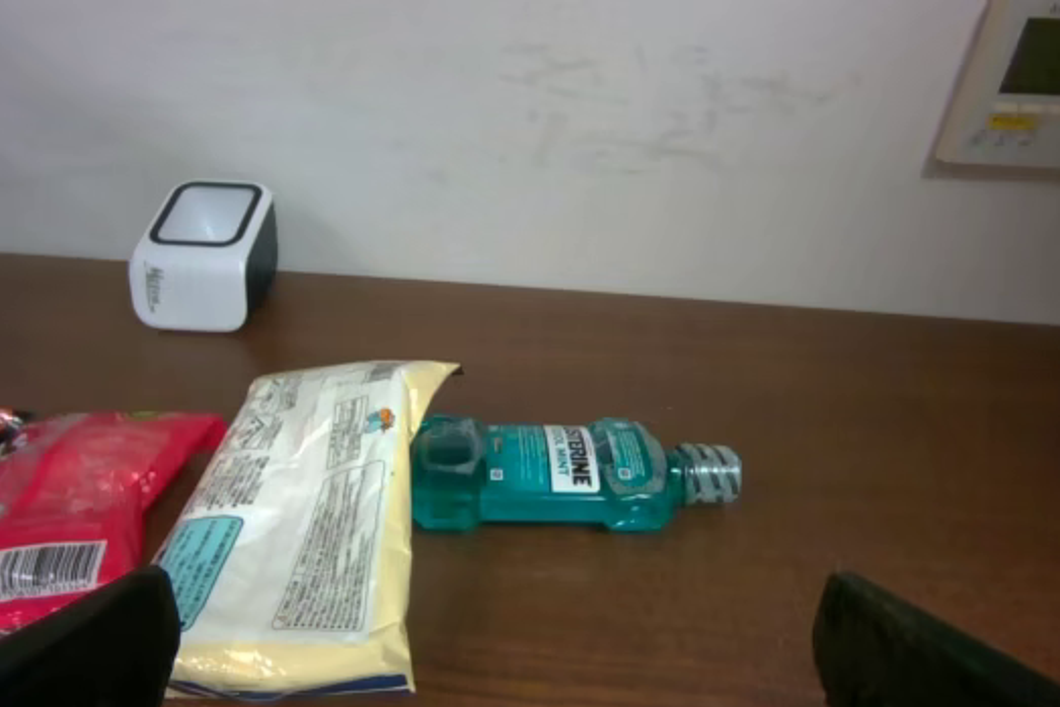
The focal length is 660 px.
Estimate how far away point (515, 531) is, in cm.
34.3
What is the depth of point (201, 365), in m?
0.477
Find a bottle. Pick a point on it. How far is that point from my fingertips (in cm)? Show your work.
Where the fingertips would meet: at (491, 603), depth ≈ 9.5 cm
Bottle: at (564, 475), depth ≈ 33.4 cm
Forward = object depth − fingertip depth = 33.4 − 9.5 = 23.9 cm
Right of the fingertips ≈ 3.7 cm
Down from the fingertips ≈ 2.2 cm
Total distance = √(forward² + right² + down²) = √(23.9² + 3.7² + 2.2²) = 24.3 cm
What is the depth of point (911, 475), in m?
0.402
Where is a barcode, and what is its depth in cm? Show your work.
Location: (41, 570)
Opposite edges: (44, 544), (49, 595)
Span in the image = √((49 − 44)² + (595 − 544)²) = 51 px
Actual span ≈ 2.1 cm
Distance = focal length × actual span ÷ span in the image = 660 × 2.1 ÷ 51 = 27.2 cm
